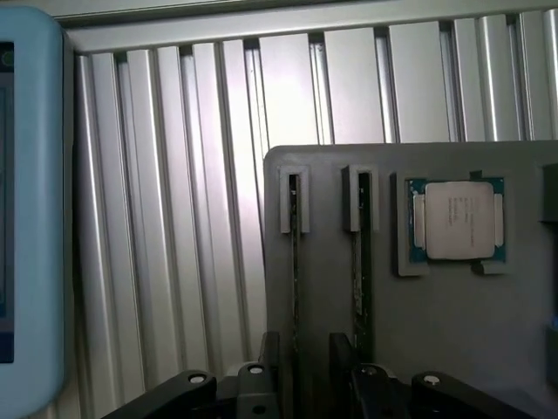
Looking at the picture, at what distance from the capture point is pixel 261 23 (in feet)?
0.69

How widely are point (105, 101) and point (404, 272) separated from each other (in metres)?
0.20

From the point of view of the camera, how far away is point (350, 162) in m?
0.20

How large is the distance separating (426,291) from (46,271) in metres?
0.21

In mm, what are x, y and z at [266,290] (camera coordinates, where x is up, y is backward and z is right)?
(-45, -202, -7)

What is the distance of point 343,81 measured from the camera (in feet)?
0.69

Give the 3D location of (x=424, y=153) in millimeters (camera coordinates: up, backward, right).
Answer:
(35, -199, 85)

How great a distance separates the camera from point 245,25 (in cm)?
21.0

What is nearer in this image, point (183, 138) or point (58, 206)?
point (58, 206)

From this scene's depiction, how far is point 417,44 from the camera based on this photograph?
20.8cm

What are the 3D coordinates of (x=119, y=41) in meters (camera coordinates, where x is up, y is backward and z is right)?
(0.106, -0.210, -0.098)

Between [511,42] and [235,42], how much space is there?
6.69 inches

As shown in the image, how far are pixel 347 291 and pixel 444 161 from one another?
0.310 ft

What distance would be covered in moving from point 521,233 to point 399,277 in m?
0.08

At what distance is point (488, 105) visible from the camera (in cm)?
20.8

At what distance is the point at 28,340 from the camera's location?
17.2 centimetres

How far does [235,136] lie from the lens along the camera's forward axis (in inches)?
8.29

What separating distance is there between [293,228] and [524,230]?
0.14 m

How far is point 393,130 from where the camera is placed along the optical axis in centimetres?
20.8

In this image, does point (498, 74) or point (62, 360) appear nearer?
point (62, 360)

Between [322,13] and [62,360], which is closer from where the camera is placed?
[62,360]
